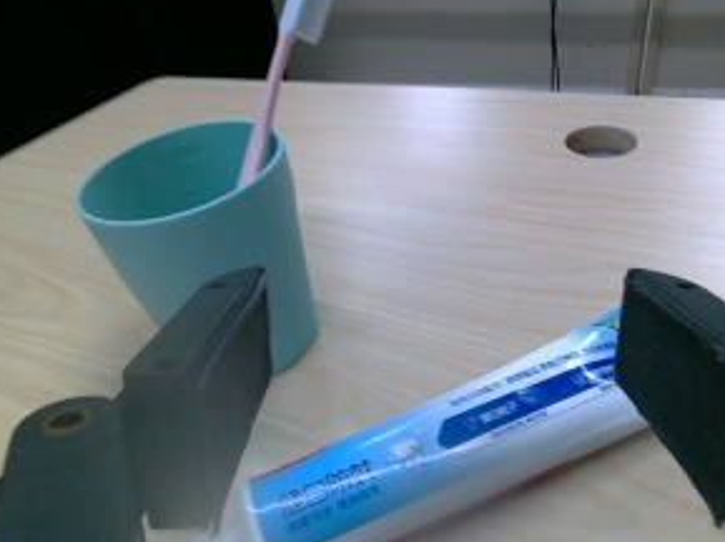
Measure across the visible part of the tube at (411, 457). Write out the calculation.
True size ≈ 3.5 cm
Endpoints: (394, 421), (440, 518)
Size in pixels = √((440 - 394)² + (518 - 421)²) = 107 px
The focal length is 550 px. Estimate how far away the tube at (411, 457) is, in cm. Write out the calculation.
Depth = focal length × true size / size in pixels = 550 × 3.5 / 107 = 18.0 cm
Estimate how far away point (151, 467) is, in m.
0.069
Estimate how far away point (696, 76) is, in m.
1.315
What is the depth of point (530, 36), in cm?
139.4
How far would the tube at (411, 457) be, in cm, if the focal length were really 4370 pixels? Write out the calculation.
Depth = focal length × true size / size in pixels = 4370 × 3.5 / 107 = 142.9 cm
